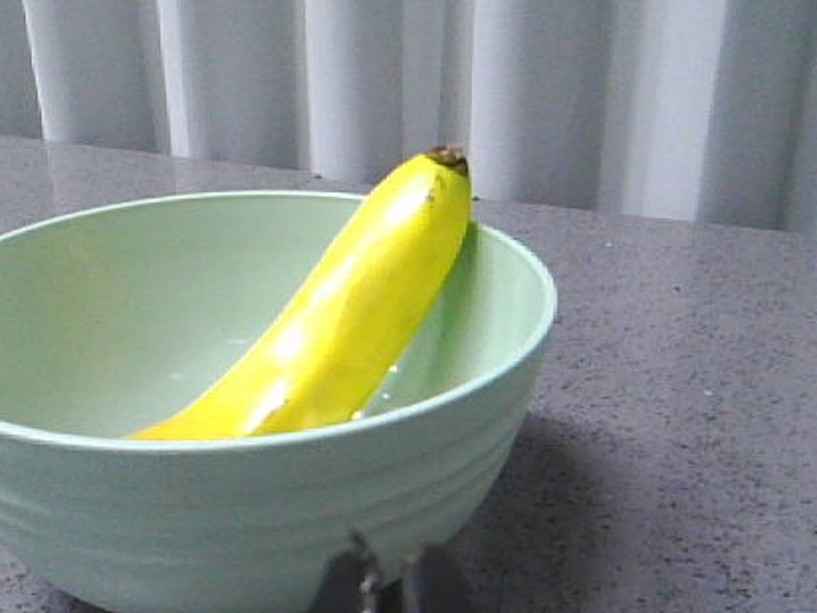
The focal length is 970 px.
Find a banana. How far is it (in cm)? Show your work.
Position in the image: (324, 354)
Edge pixels: (295, 294), (382, 380)
Size in pixels = sqrt((382 - 295)^2 + (380 - 294)^2) = 122 px
True size: about 4.3 cm
Depth = focal length * true size / size in pixels = 970 * 4.3 / 122 = 34.2 cm
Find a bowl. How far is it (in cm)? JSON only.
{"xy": [82, 324], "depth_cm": 36.7}
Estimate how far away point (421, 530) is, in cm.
25.2
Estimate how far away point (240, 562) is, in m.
0.233
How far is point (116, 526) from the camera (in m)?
0.225
